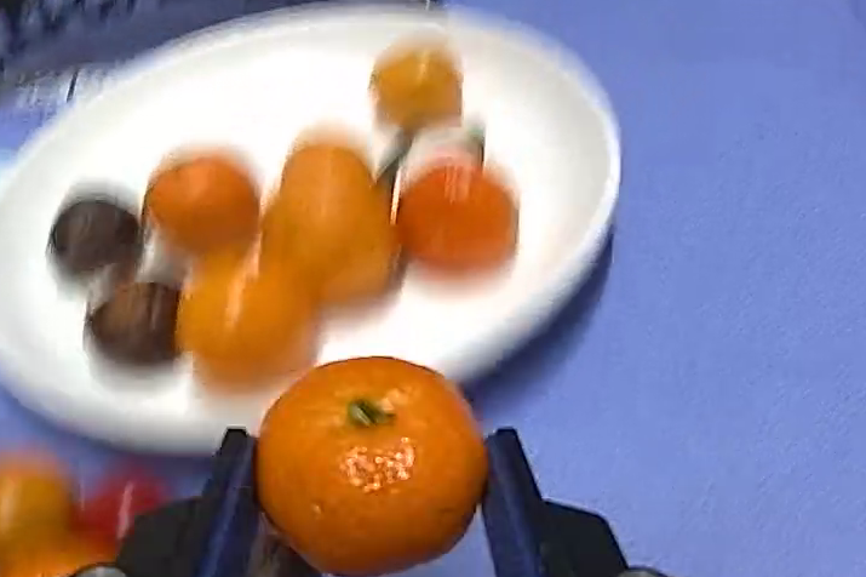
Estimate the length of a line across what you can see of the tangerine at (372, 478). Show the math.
Real span: about 3.5 cm
Edge pixels: (349, 359), (392, 574)
Span in the image = sqrt((392 - 349)^2 + (574 - 359)^2) = 219 px
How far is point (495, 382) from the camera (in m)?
0.23
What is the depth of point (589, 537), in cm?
9.0
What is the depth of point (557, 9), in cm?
41.2
